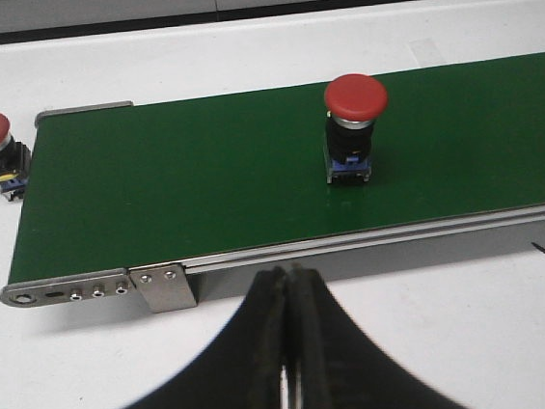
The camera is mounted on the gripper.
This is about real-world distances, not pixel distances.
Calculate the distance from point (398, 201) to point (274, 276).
About 23.1 centimeters.
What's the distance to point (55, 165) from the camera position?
About 36.0 centimeters.
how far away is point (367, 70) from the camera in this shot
Looks like 50.5 centimeters.
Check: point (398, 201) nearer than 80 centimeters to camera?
Yes
